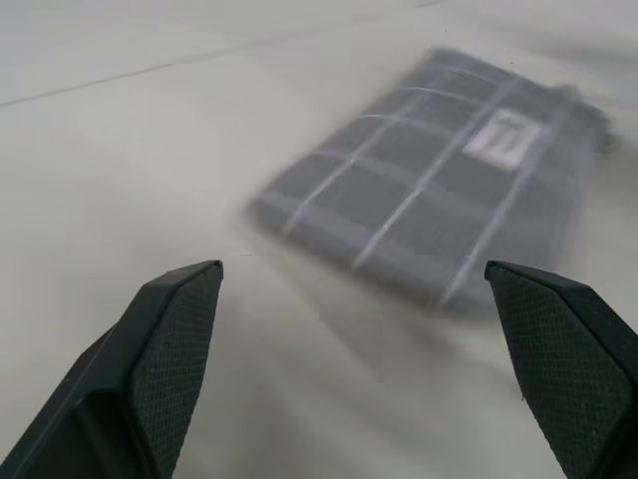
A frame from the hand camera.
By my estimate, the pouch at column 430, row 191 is 0.18 m from the camera.
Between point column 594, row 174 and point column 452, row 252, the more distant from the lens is point column 594, row 174.
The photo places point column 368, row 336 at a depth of 0.13 m.
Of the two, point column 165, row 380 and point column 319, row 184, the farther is point column 319, row 184.
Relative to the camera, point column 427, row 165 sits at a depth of 0.19 m.
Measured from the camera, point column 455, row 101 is 0.24 m away.
